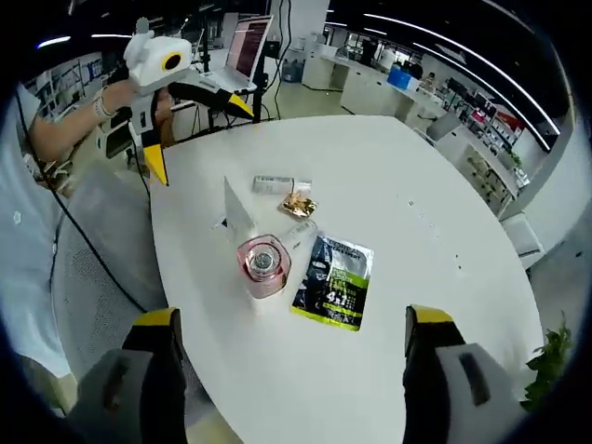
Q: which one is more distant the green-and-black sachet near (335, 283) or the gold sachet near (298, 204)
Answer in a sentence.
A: As for the green-and-black sachet near (335, 283) and the gold sachet near (298, 204), the farther away is the gold sachet.
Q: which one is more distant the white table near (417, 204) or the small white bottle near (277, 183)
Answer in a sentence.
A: As for the white table near (417, 204) and the small white bottle near (277, 183), the farther away is the white table.
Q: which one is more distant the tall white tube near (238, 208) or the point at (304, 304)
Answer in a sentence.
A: As for the tall white tube near (238, 208) and the point at (304, 304), the farther away is the point at (304, 304).
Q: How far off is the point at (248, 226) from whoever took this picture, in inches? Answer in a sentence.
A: The range from the camera to the point at (248, 226) is 5.9in.
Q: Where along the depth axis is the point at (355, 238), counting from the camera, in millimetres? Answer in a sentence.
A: Seen from the camera, the point at (355, 238) lies at a depth of 371mm.
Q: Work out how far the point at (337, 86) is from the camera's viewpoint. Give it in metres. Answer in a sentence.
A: The camera sees the point at (337, 86) at a depth of 2.998m.
